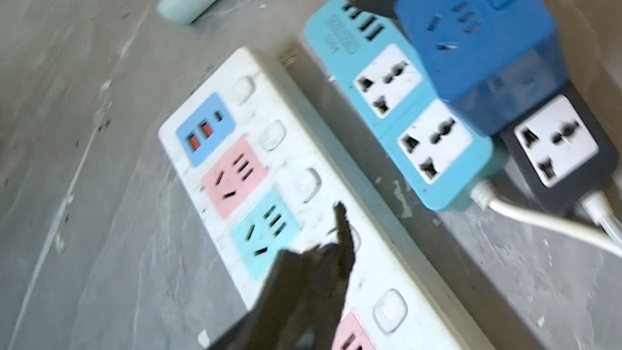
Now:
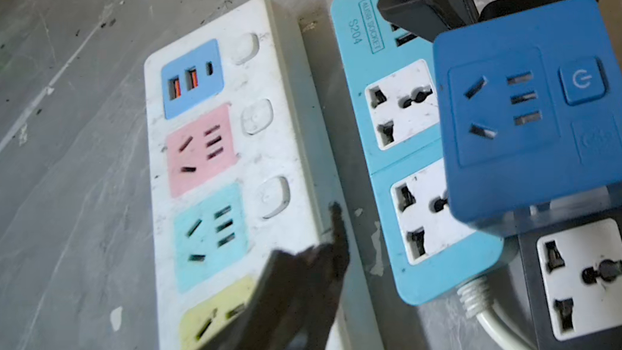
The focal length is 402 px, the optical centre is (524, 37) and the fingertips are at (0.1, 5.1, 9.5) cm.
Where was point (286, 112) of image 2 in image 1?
[296, 122]
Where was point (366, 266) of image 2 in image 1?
[397, 214]
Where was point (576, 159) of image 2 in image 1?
[509, 38]
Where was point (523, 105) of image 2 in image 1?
[468, 21]
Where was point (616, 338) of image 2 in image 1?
[585, 167]
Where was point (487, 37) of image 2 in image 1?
out of view
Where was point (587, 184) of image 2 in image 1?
[520, 50]
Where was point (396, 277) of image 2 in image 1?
[422, 198]
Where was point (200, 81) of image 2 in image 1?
[214, 128]
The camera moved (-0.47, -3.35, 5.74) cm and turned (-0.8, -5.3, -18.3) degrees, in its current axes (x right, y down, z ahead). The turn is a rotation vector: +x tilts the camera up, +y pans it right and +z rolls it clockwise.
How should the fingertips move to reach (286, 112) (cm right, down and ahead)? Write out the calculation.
Match in image 1: (296, 122)
Lens distortion: small
With the camera's turn undone = (296, 122) rotated by (0.8, 5.3, 18.3) degrees = (329, 46)
Disparity in y = 46 - 112 = -66 px
Pixels from centre = 46 - 37 = 9 px
Depth = (focal length * move down - pixels from centre * move ahead) / disparity = (402 * (-3.35) - 9 * 5.74) / (-66) = (-1346.7 - 51.66) / (-66) = -1398.36 / (-66) = 21.2 cm
Right of the camera ≈ -12.6 cm
Down from the camera ≈ 3.7 cm
From the fingertips = (right, down, depth) - fingertips = (-12.6, 3.7, 21.2) - (0.1, 5.1, 9.5) = (-12.7, -1.4, 11.7) cm
Is that point where the fingertips would close? no
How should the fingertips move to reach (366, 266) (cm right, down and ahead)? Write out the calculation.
Match in image 1: (397, 214)
Lens distortion: small
With the camera's turn undone = (397, 214) rotated by (0.8, 5.3, 18.3) degrees = (391, 161)
Disparity in y = 161 - 266 = -105 px
Pixels from centre = 161 - 37 = 124 px
Depth = (focal length * move down - pixels from centre * move ahead) / disparity = (402 * (-3.35) - 124 * 5.74) / (-105) = (-1346.7 - 711.76) / (-105) = -2058.46 / (-105) = 19.6 cm
Right of the camera ≈ -7.8 cm
Down from the camera ≈ 10.4 cm
From the fingertips = (right, down, depth) - fingertips = (-7.8, 10.4, 19.6) - (0.1, 5.1, 9.5) = (-7.9, 5.3, 10.1) cm
Is that point where the fingertips would close? no
